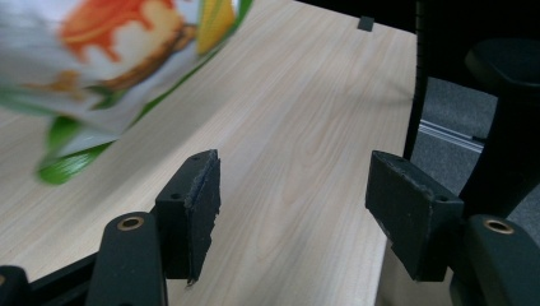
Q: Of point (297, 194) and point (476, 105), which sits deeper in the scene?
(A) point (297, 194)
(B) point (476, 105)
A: B
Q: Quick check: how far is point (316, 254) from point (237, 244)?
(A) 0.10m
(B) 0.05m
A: B
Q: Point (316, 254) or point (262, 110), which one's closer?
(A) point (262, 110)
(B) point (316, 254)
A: B
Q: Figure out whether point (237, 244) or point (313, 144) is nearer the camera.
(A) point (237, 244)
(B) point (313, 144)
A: A
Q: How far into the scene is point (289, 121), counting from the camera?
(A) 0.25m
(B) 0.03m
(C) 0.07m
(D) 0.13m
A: A
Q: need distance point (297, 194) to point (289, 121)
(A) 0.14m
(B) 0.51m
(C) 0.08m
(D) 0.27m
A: C
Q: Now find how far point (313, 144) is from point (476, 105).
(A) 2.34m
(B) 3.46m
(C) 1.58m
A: C
